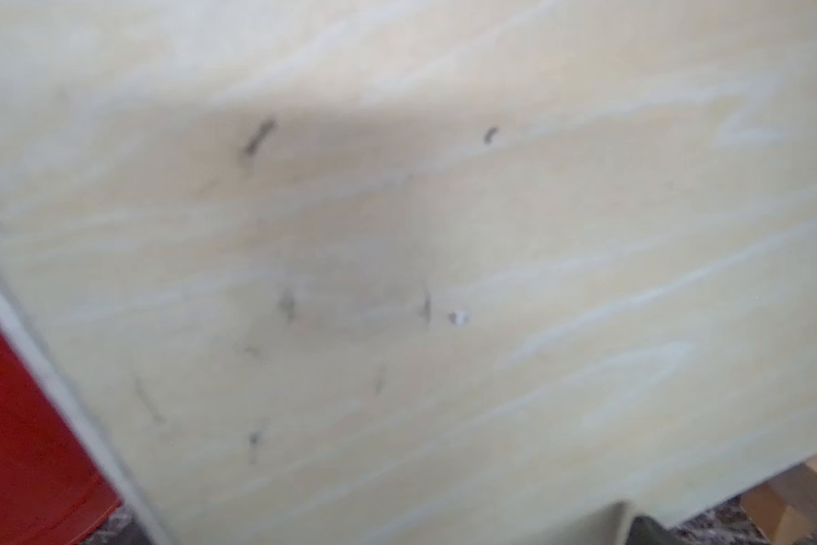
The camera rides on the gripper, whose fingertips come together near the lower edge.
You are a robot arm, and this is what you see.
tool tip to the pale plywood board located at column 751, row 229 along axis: 0.8 cm
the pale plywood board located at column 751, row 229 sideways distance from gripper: Right by 5.8 cm
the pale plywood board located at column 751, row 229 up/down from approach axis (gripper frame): Up by 6.0 cm
